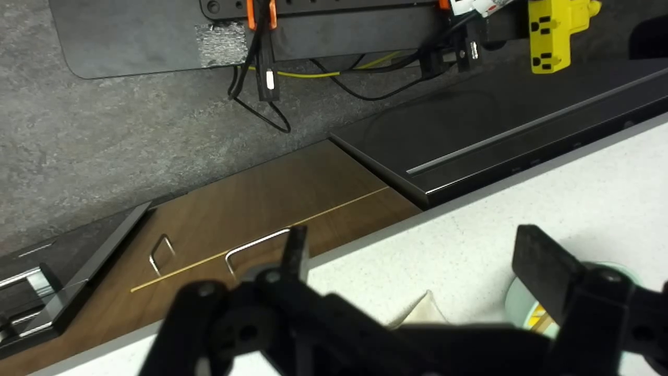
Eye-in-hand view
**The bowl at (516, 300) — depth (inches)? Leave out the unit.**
18.4

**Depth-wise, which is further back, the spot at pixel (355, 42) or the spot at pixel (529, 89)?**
spot at pixel (529, 89)

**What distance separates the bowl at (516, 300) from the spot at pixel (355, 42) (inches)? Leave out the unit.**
14.3

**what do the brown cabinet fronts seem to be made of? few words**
wood or wood-look laminate

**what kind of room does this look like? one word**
Kitchen

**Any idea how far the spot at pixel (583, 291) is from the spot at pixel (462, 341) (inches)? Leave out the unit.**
1.5

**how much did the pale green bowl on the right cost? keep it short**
can't tell from the photo

